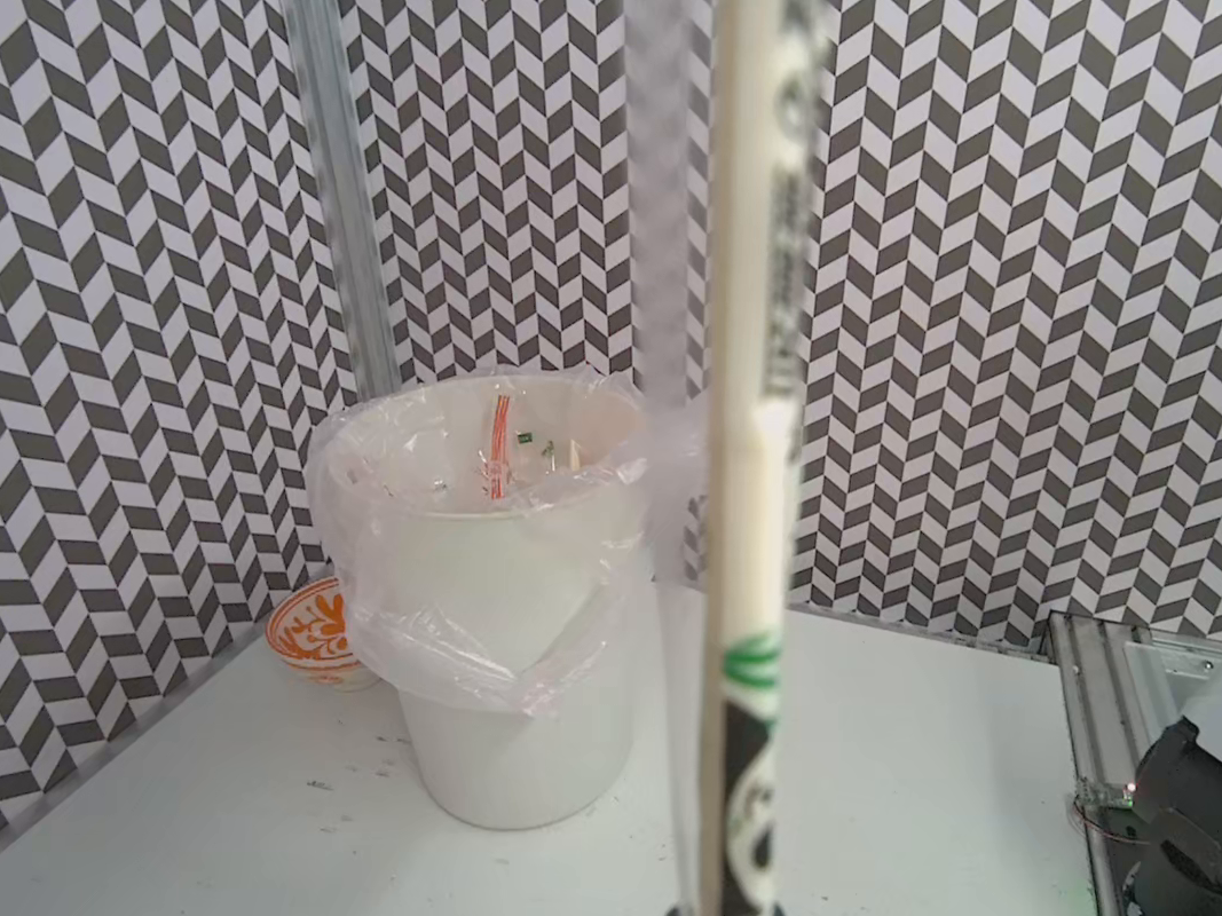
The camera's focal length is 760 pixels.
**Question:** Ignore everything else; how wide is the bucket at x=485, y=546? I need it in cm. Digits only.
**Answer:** 16.7

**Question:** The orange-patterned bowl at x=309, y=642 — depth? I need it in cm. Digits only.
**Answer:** 59.4

